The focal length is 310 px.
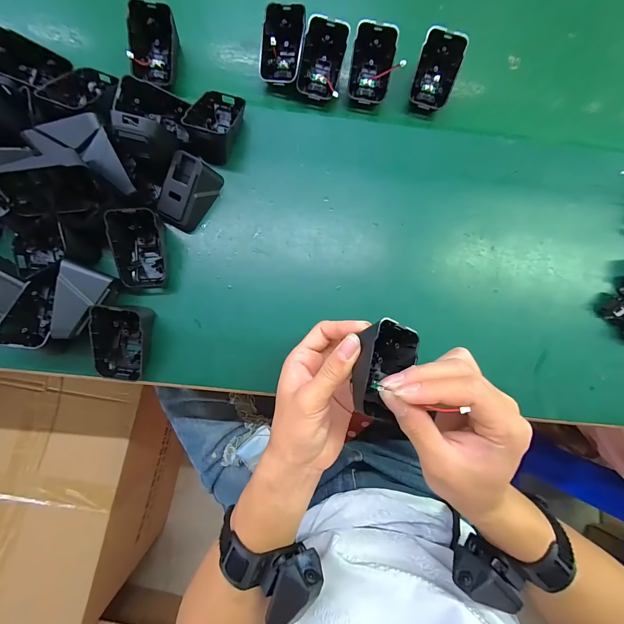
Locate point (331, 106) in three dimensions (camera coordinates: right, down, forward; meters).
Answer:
(0.023, -0.234, 0.346)

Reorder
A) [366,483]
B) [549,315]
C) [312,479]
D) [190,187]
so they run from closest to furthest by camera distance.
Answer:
[312,479]
[190,187]
[549,315]
[366,483]

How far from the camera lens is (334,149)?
1.064 ft

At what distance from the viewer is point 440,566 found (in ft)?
0.97

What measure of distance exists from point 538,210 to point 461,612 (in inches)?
14.84

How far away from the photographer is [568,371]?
31.3cm

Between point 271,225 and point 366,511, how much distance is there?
334mm

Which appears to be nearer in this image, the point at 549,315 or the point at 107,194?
the point at 107,194

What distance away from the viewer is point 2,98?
0.27m

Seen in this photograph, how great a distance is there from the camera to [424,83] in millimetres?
341

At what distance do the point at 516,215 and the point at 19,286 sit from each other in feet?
1.61

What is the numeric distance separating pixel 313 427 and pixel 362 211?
0.722ft

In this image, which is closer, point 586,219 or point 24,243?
point 24,243

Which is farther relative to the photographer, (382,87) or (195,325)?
(382,87)

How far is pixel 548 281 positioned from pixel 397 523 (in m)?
0.31

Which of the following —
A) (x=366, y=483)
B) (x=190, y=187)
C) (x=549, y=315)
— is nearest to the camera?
(x=190, y=187)

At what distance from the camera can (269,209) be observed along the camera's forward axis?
0.32 m

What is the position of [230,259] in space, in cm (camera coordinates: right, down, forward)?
(-8.1, -5.2, 30.6)

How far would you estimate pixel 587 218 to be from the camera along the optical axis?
1.096ft

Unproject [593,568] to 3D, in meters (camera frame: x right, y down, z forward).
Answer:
(0.250, 0.228, 0.271)

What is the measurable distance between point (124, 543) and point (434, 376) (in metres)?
0.81

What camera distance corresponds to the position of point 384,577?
27.9cm

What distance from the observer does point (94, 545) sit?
554mm
